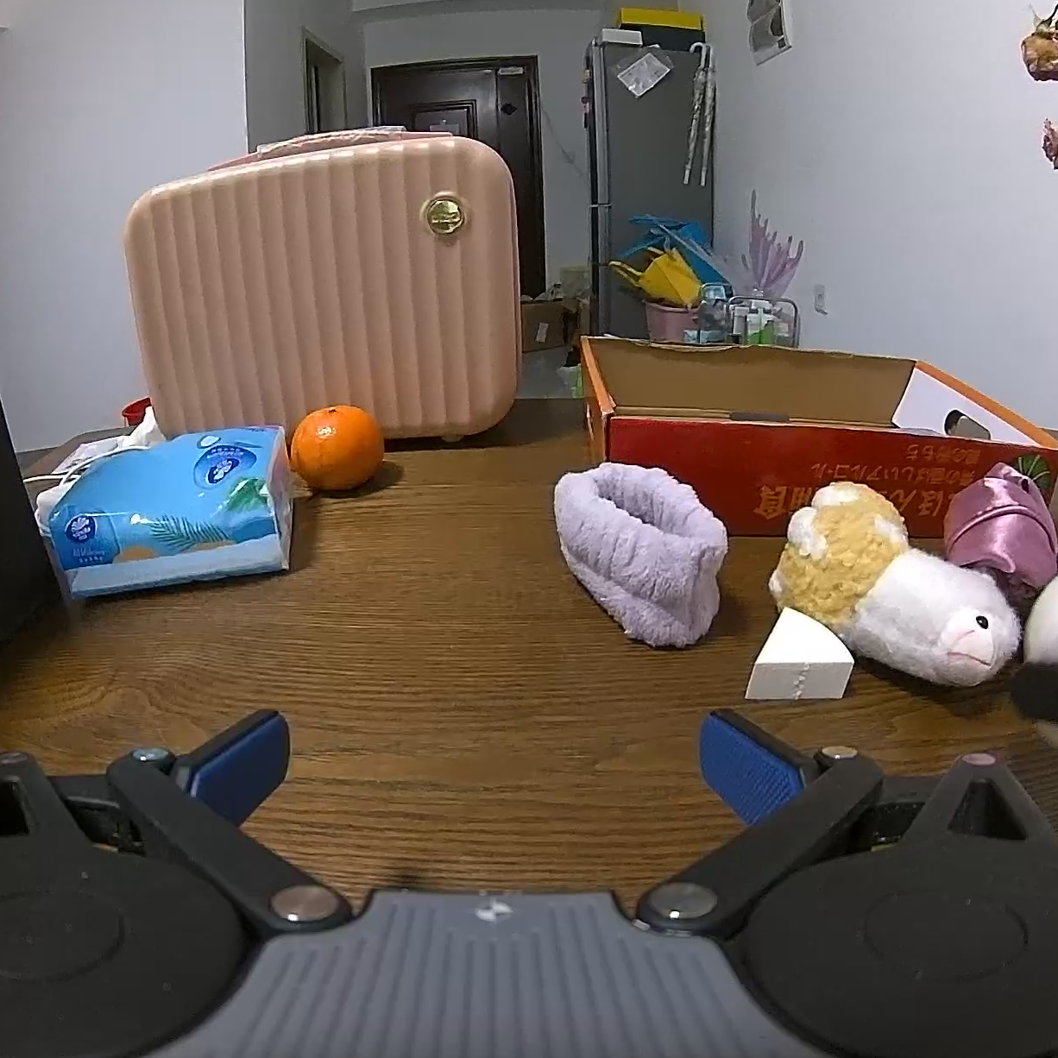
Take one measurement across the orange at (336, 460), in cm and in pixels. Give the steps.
Real size ≈ 5.8 cm
Edges: (336, 406), (336, 490)
Size in the image = 490 - 406 = 84 px
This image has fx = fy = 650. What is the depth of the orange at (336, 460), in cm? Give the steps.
Depth = focal length · real size / size in the image = 650 · 5.8 / 84 = 44.9 cm
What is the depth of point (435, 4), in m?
3.226
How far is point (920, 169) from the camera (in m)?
1.019
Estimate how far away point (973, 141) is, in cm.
80.2
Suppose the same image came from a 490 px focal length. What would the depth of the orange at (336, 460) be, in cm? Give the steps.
Depth = focal length · real size / size in the image = 490 · 5.8 / 84 = 33.8 cm
